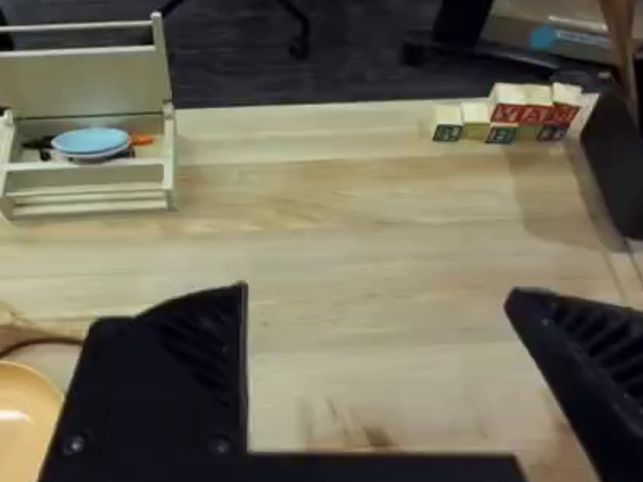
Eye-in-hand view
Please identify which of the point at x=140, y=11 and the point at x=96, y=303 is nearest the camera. The point at x=96, y=303.
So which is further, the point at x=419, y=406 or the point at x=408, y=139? The point at x=408, y=139.
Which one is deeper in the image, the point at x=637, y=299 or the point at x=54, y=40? The point at x=54, y=40.
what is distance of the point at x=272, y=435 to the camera 51.2cm.
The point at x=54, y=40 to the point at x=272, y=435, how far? 192.2cm.
